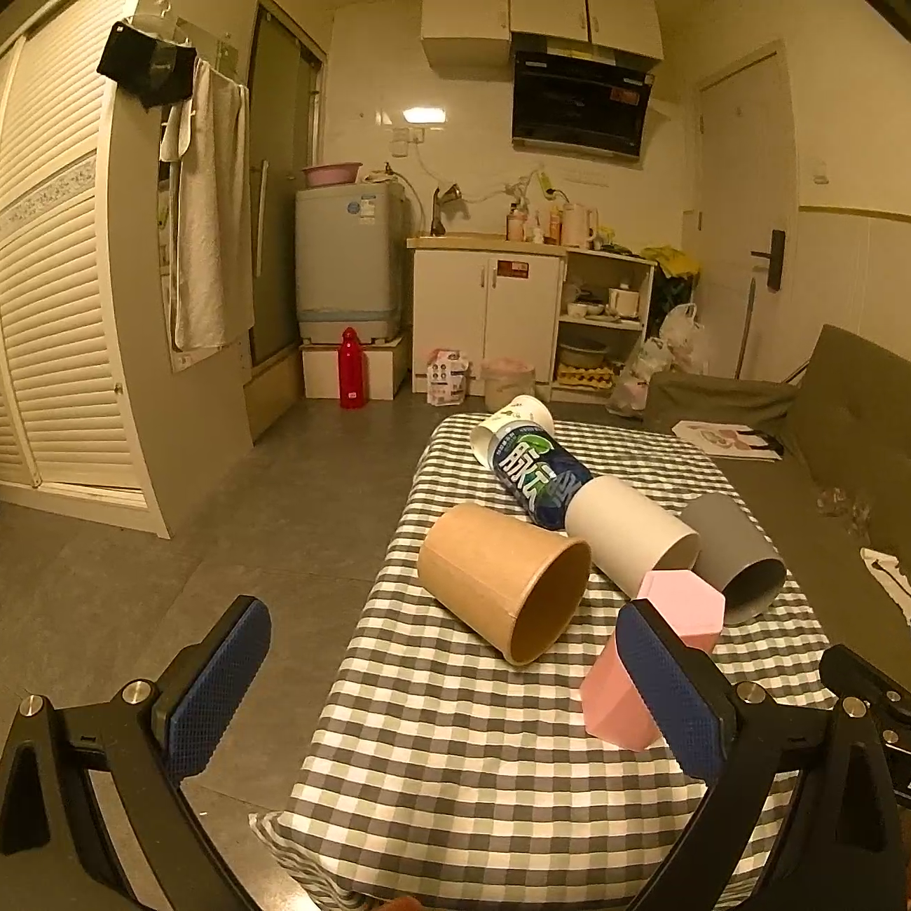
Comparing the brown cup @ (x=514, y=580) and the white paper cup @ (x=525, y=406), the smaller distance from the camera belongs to the brown cup.
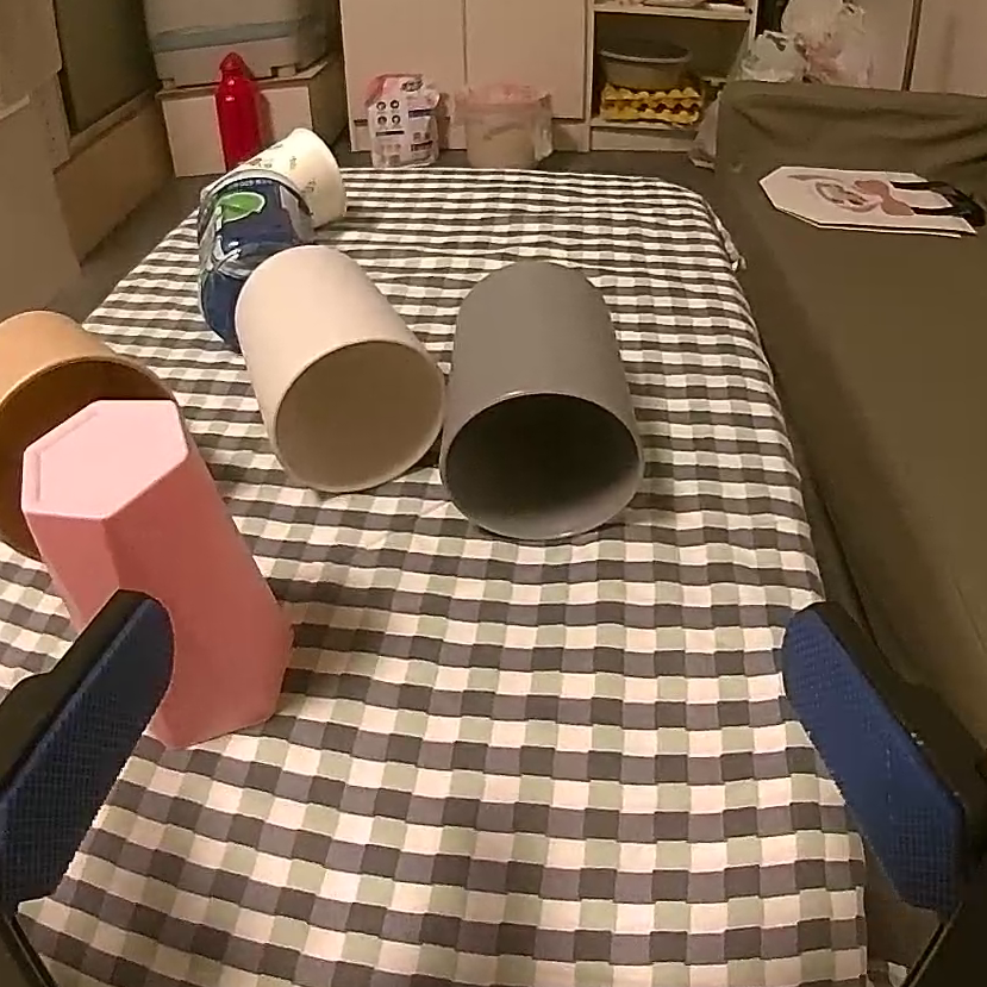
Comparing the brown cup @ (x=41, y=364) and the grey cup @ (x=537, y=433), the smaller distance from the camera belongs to the brown cup.
